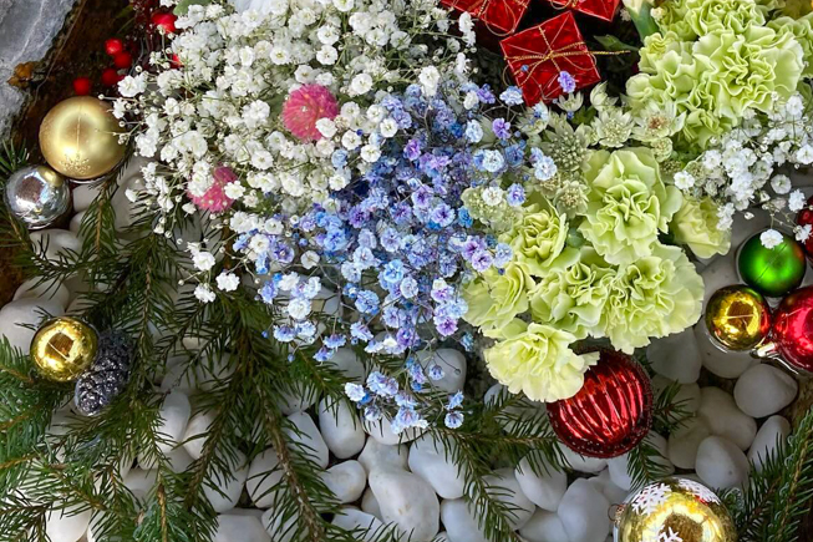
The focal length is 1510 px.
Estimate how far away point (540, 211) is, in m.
0.796
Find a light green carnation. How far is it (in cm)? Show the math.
Pixel: (625, 203)
Edge pixels: (621, 262), (629, 147)
Apparent size = √((629 - 621)² + (262 - 147)²) = 115 px
Actual size ≈ 6.0 cm
Distance = focal length × actual size / apparent size = 1510 × 6.0 / 115 = 78.8 cm
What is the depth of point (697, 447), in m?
0.902
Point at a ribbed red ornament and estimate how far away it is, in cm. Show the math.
Pixel: (605, 409)
Edge pixels: (569, 449), (641, 368)
Apparent size = √((641 - 569)² + (449 - 368)²) = 108 px
Actual size ≈ 6.0 cm
Distance = focal length × actual size / apparent size = 1510 × 6.0 / 108 = 83.9 cm
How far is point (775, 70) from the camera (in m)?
0.790
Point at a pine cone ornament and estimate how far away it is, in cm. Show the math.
Pixel: (105, 374)
Edge pixels: (84, 414), (123, 335)
Apparent size = √((123 - 84)² + (414 - 335)²) = 88 px
Actual size ≈ 5.0 cm
Distance = focal length × actual size / apparent size = 1510 × 5.0 / 88 = 85.8 cm
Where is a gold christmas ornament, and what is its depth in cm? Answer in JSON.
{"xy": [675, 540], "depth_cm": 79.3}
